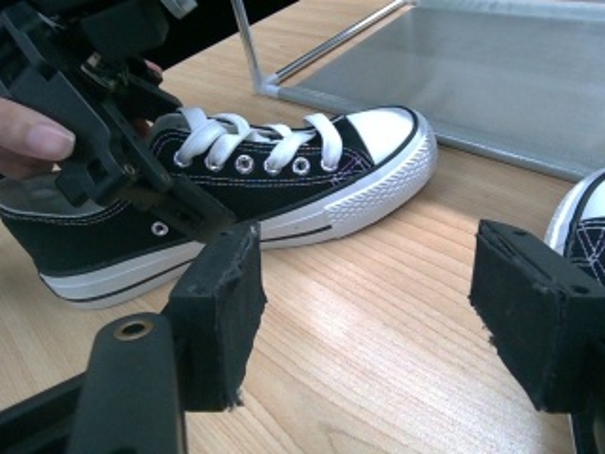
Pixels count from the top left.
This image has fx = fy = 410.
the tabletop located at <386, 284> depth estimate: 22 cm
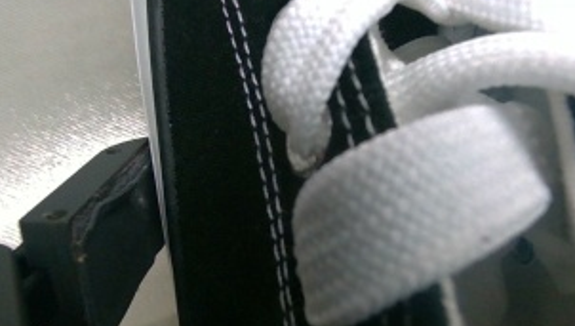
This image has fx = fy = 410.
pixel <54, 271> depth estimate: 7 cm
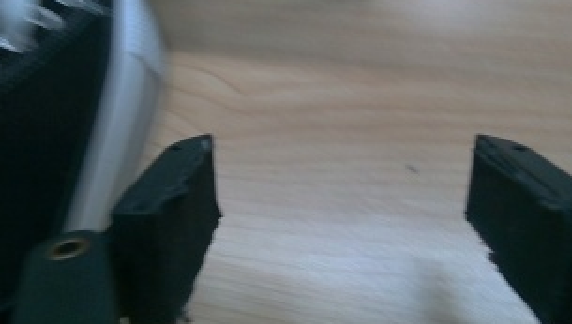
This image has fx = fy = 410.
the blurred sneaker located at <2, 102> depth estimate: 14 cm
